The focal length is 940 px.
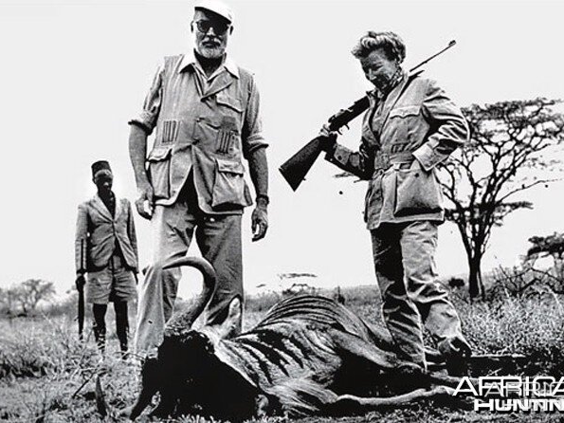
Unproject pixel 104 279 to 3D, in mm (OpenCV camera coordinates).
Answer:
(-1590, 608, 8476)

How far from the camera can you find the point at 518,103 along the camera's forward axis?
14812mm

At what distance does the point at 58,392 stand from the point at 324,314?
1514mm

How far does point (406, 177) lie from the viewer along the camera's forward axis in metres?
4.95

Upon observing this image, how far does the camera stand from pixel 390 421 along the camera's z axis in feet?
14.2

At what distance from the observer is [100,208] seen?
8.49 meters

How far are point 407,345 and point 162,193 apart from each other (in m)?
1.55

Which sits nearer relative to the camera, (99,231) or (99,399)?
(99,399)

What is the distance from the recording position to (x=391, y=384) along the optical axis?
16.1 feet

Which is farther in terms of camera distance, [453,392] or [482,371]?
[482,371]

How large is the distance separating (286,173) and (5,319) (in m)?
13.2

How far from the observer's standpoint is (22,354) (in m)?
8.39

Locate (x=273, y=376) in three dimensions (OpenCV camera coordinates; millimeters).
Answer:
(-40, 774, 4442)

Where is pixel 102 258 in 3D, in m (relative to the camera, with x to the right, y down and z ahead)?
(-1.61, 0.42, 8.47)

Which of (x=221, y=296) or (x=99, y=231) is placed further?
(x=99, y=231)

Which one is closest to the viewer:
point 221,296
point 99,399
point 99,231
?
point 99,399

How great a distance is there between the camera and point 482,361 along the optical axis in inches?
213

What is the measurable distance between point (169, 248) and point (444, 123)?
1.60 meters

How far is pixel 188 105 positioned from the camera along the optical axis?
507cm

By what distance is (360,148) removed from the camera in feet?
17.7

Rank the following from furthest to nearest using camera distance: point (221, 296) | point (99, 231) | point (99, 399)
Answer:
1. point (99, 231)
2. point (221, 296)
3. point (99, 399)

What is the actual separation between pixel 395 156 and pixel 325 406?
143 cm

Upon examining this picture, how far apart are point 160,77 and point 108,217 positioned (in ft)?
11.4
